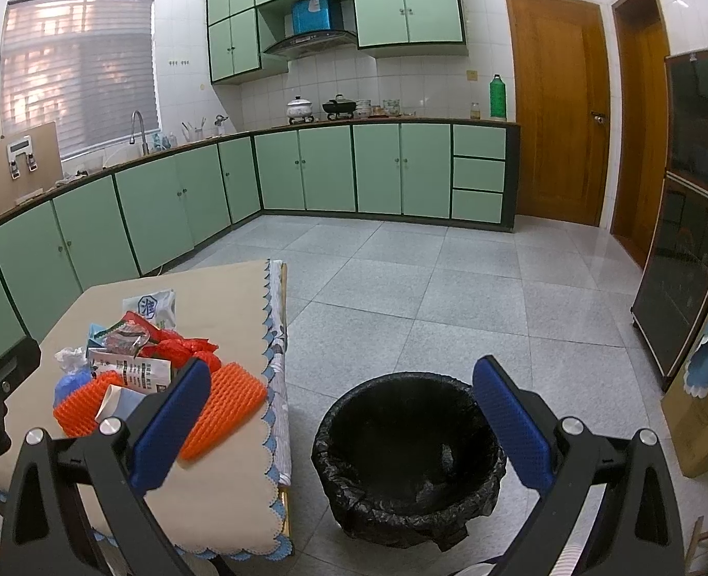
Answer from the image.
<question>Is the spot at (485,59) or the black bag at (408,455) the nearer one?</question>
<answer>The black bag at (408,455)</answer>
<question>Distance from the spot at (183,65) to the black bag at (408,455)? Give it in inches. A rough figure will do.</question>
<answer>125in</answer>
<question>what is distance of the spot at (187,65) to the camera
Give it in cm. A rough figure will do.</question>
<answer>203cm</answer>
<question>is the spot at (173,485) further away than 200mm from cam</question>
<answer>Yes</answer>
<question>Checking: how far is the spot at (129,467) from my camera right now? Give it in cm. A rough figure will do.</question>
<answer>6cm</answer>
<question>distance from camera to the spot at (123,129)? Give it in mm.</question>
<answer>1686mm</answer>
